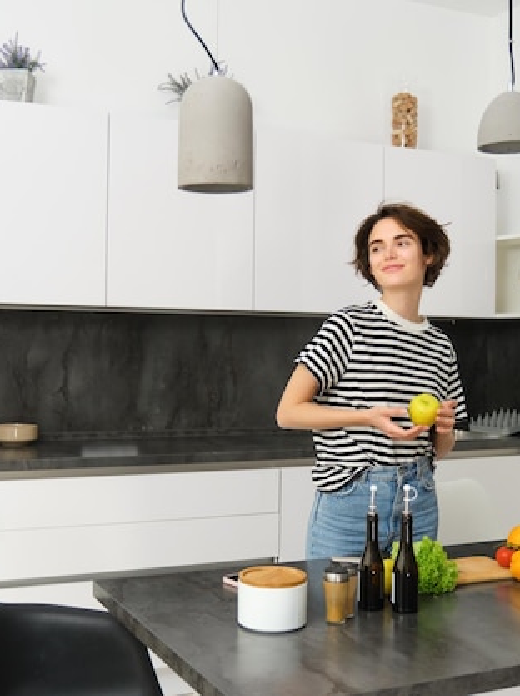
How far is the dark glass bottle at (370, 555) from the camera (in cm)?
171.1
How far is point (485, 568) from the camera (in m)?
1.928
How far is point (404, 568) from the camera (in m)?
1.689
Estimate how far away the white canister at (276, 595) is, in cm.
156.8
